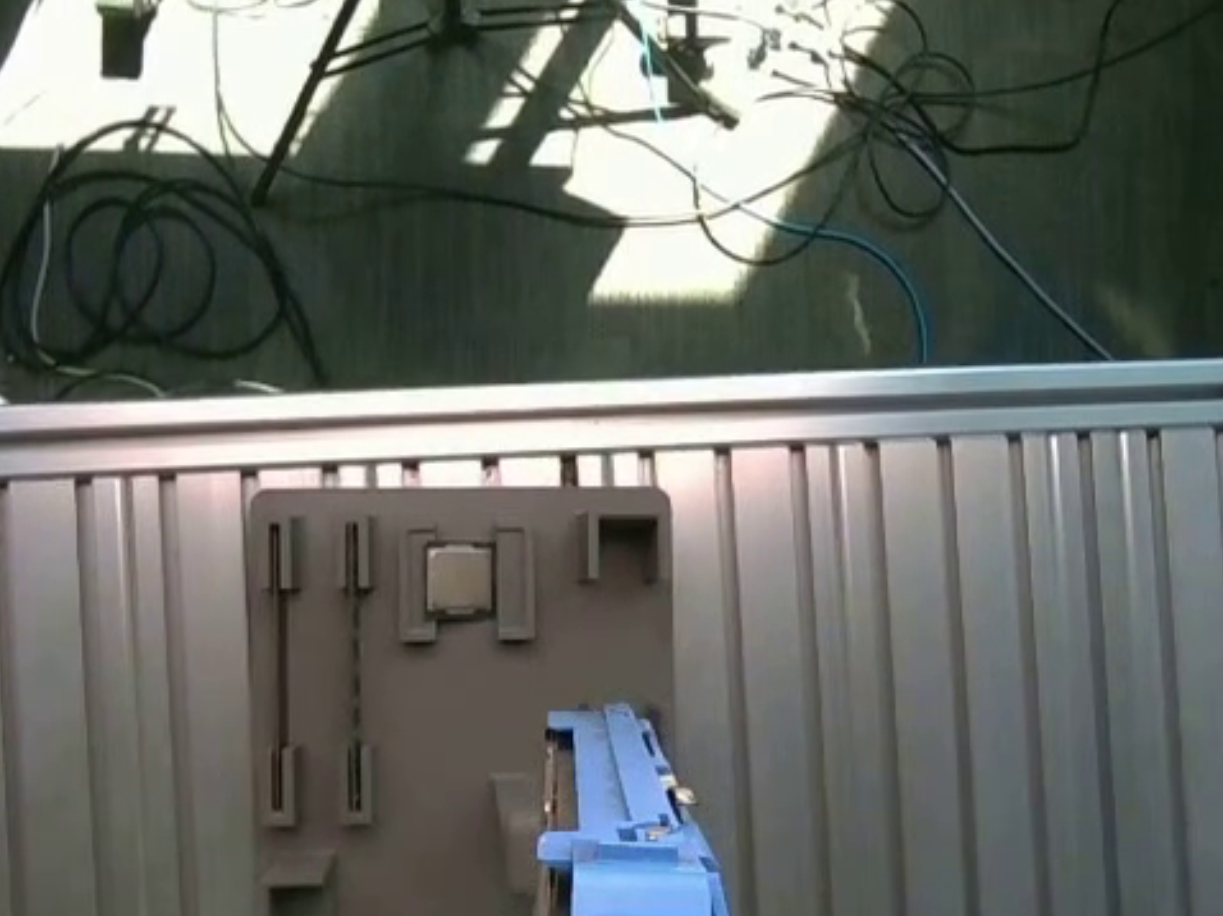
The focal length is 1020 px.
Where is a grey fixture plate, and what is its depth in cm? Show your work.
Location: (507, 605)
Endpoints: (253, 716), (670, 704)
Size in the image = √((670 − 253)² + (716 − 704)²) = 417 px
True size ≈ 20.6 cm
Distance from the camera = focal length × true size ÷ size in the image = 1020 × 20.6 ÷ 417 = 50.4 cm
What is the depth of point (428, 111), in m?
1.351
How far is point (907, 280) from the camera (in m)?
1.425
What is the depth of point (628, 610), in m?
0.510
